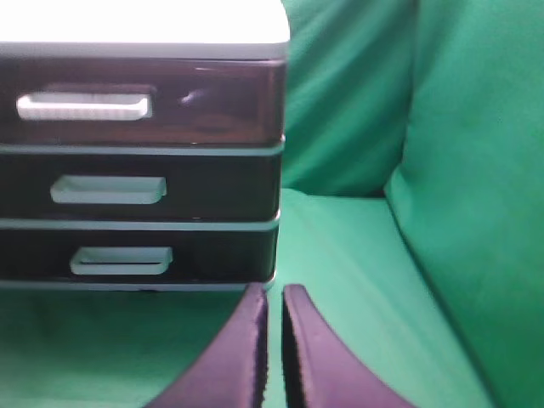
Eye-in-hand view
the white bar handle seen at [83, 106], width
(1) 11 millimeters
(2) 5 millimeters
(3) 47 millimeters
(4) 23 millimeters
4
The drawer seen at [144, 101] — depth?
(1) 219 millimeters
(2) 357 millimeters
2
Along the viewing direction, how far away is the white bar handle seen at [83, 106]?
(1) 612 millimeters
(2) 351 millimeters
2
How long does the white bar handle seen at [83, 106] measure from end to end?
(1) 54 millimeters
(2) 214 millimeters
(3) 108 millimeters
3
